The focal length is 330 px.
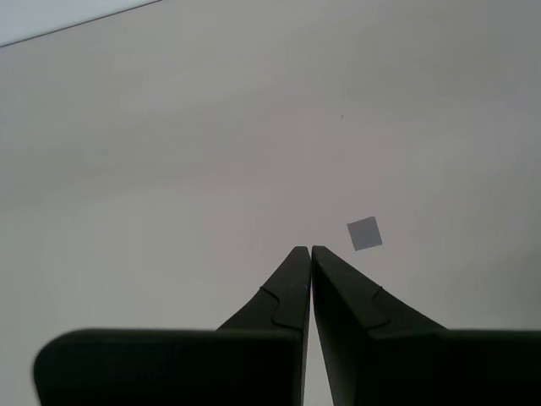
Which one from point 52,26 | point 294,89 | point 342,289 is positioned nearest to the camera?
point 342,289

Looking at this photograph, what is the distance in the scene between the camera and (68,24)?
37.0 cm

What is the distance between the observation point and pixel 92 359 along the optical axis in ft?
0.112

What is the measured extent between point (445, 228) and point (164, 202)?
255 millimetres

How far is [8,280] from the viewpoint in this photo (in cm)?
32.0

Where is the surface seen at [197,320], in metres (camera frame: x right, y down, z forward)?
(-0.071, 0.102, 0.292)

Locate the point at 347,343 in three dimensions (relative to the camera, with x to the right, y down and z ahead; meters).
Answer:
(0.014, 0.028, 0.067)

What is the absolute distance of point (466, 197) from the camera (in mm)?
282

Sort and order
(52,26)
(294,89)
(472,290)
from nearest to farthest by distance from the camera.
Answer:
(472,290) → (294,89) → (52,26)

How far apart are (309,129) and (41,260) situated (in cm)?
28.9

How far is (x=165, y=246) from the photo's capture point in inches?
12.15

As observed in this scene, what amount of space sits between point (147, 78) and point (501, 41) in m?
0.344

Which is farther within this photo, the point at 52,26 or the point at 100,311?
the point at 52,26

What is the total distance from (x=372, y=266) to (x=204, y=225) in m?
0.155

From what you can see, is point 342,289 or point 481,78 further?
point 481,78

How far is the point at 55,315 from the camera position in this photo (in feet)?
1.008

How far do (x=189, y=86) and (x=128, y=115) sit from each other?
7.0 cm

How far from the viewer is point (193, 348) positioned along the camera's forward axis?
0.110ft

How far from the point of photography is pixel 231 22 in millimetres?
343

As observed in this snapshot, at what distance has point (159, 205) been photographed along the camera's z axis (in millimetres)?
316

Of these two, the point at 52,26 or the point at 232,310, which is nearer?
the point at 232,310

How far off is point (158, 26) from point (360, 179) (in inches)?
10.64

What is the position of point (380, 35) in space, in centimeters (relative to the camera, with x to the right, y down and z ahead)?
(10.0, -16.5, 31.8)
